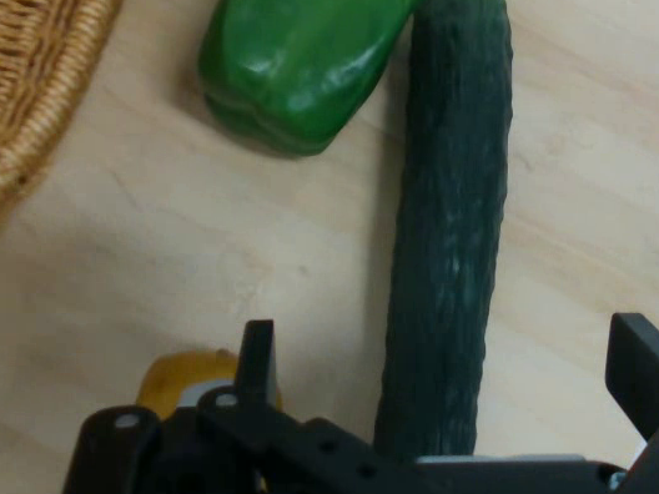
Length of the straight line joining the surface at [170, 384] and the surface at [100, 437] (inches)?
4.8 in.
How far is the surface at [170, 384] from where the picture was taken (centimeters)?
24.1 cm.
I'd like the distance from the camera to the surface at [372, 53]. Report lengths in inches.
10.4 in.
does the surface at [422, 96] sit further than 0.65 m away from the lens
Nope.
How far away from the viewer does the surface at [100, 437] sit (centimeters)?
12.2 cm.
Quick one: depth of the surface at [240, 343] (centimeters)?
28.7 cm.
